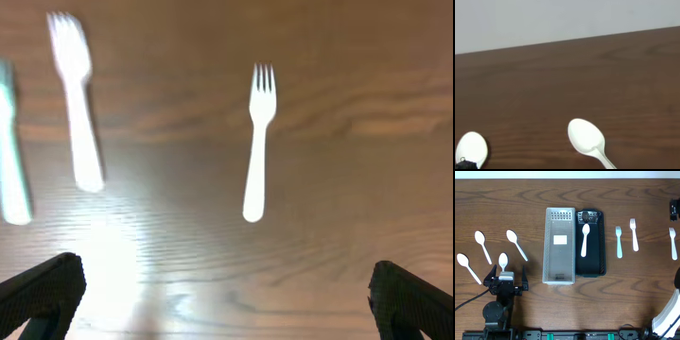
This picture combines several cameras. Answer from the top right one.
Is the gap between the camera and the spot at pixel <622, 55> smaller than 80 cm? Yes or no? Yes
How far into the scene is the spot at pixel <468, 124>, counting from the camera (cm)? 42.9
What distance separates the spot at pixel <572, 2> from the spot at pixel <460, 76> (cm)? 25.8
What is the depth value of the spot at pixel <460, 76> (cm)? 56.7
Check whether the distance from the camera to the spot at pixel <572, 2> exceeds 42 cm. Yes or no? Yes
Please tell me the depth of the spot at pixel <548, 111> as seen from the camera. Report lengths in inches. 16.2
